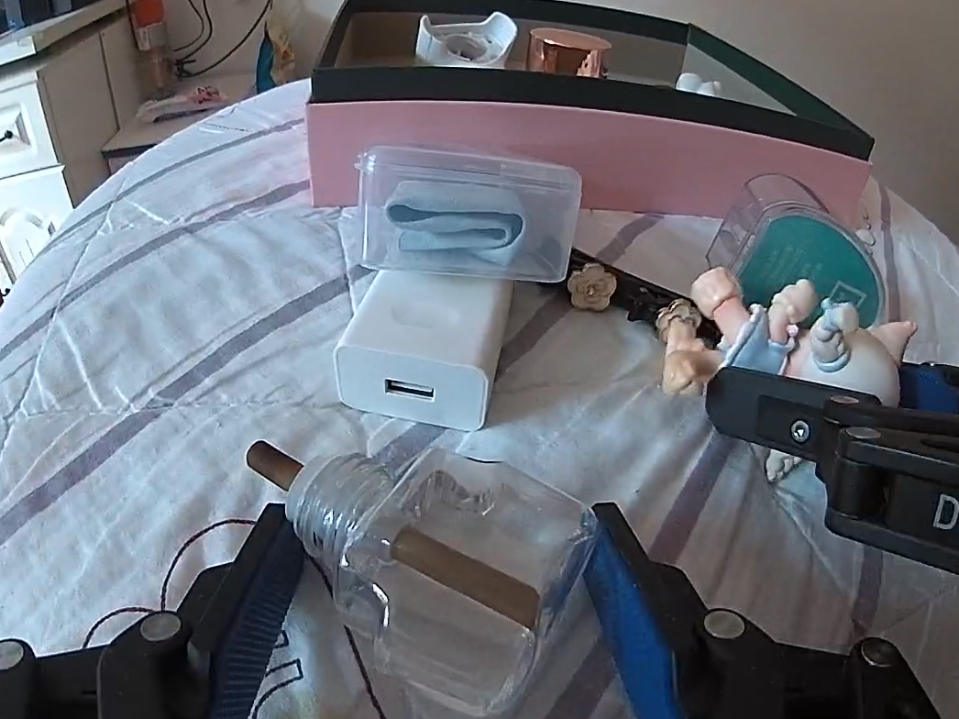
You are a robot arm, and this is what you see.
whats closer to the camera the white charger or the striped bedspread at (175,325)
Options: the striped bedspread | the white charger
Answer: the white charger
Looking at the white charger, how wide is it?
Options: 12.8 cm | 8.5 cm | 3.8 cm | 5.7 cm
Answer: 3.8 cm
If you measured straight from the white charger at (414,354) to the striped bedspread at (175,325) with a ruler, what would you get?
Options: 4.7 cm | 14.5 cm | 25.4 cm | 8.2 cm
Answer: 8.2 cm
